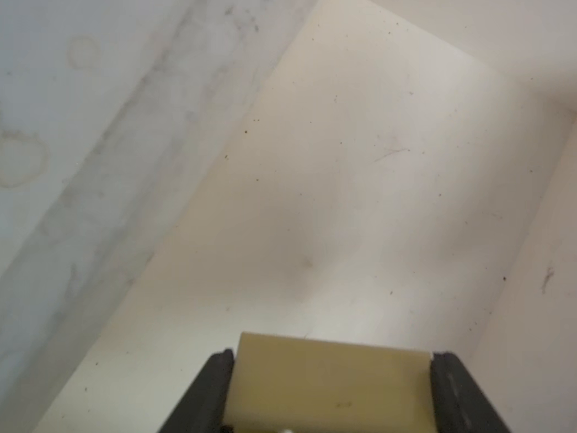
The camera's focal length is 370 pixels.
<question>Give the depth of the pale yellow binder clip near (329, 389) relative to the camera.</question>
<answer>8.3 cm</answer>
